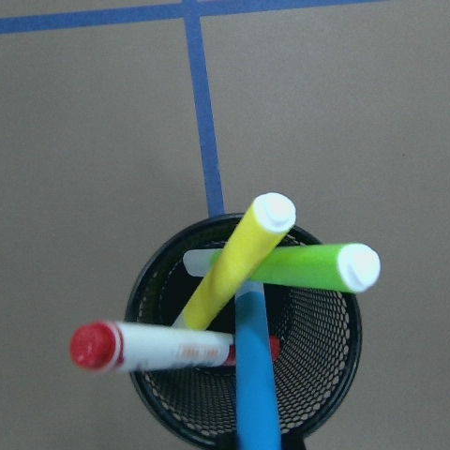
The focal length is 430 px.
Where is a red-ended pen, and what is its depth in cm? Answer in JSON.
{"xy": [103, 346], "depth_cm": 11.5}
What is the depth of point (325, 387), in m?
0.178
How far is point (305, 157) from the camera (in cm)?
27.0
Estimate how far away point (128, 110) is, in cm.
26.4
